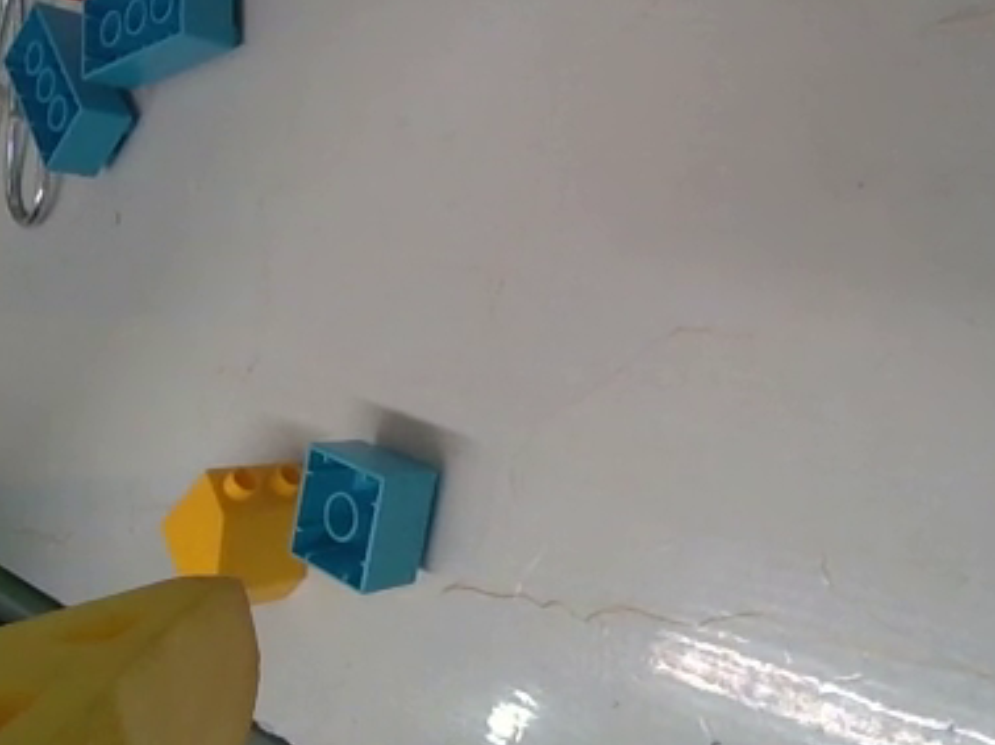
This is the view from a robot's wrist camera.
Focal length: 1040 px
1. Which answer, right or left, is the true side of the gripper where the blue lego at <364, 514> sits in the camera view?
left
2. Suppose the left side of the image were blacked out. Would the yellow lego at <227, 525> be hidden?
yes
